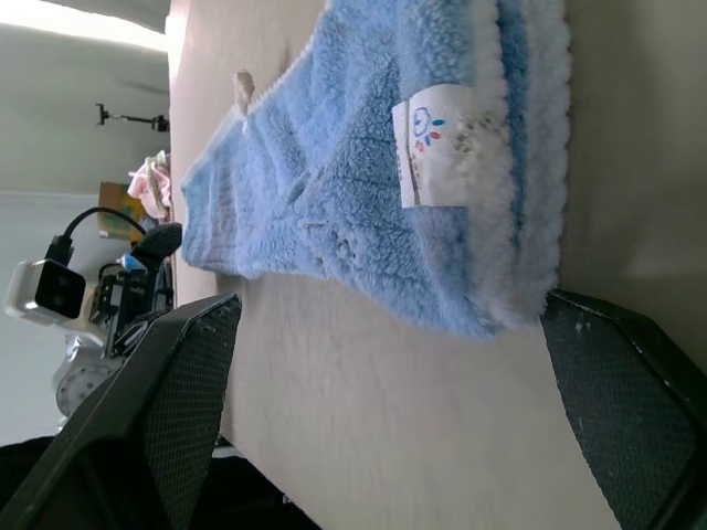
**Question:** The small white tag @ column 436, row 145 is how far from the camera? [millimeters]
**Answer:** Around 86 mm.

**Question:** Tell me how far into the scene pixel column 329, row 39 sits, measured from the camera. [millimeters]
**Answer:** Roughly 151 mm from the viewpoint.

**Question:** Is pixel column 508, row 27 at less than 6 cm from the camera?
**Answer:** no

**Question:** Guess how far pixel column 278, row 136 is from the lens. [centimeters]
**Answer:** The camera is 20.0 cm from pixel column 278, row 136.

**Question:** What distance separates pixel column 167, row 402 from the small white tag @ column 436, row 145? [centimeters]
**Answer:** Roughly 6.6 cm.

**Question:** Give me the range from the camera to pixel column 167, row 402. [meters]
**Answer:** It's about 0.063 m away.

